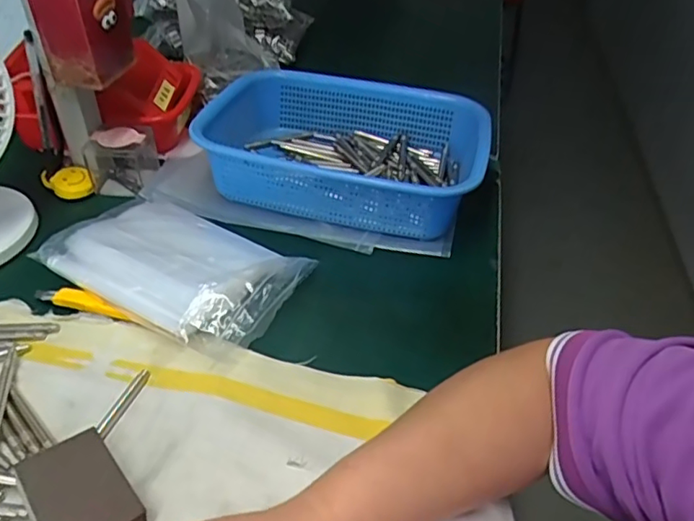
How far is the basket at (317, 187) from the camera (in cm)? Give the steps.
Edge pixels: (190, 124), (484, 178)
True span ≈ 31.4 cm
Apparent span = sqrt((484 - 190)^2 + (178 - 124)^2) = 299 px
Focal length ≈ 570 px
Distance from the camera = focal length * true span / apparent span = 570 * 31.4 / 299 = 59.9 cm
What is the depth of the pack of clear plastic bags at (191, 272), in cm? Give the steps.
Edge pixels: (52, 235), (272, 321)
True span ≈ 20.5 cm
Apparent span = sqrt((272 - 52)^2 + (321 - 235)^2) = 236 px
Distance from the camera = focal length * true span / apparent span = 570 * 20.5 / 236 = 49.5 cm
